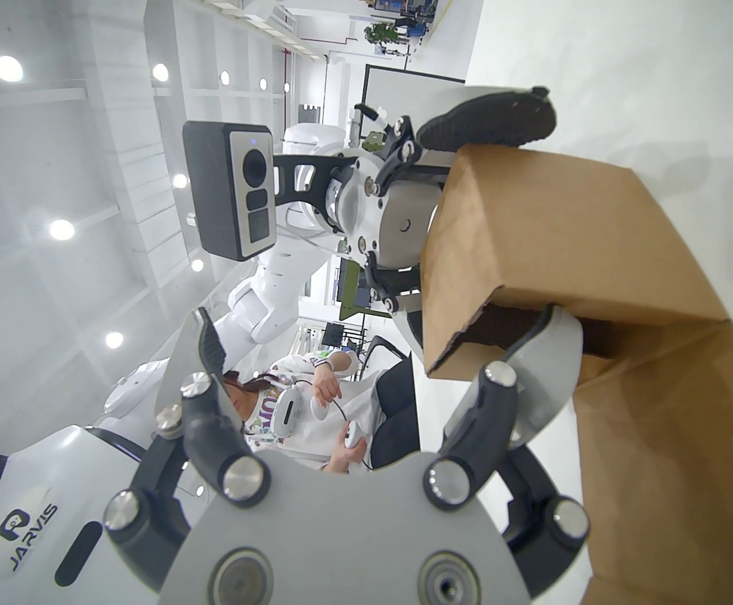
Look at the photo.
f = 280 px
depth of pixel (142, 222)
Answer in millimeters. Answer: 4003 millimeters
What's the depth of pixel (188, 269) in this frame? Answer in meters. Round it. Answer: 4.85 meters
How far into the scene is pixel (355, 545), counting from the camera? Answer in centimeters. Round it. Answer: 5 centimeters
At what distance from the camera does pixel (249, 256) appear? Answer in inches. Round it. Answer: 6 inches
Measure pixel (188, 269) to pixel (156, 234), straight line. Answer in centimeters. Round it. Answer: 83 centimeters
